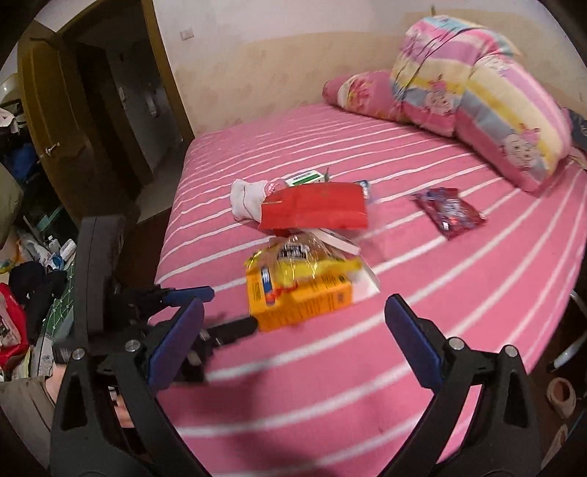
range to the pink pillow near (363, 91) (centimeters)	79.1
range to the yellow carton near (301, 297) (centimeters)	22.4
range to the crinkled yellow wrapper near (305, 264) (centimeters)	21.9
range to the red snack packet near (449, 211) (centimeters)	31.2
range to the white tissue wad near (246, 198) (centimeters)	38.1
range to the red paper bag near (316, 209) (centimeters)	23.2
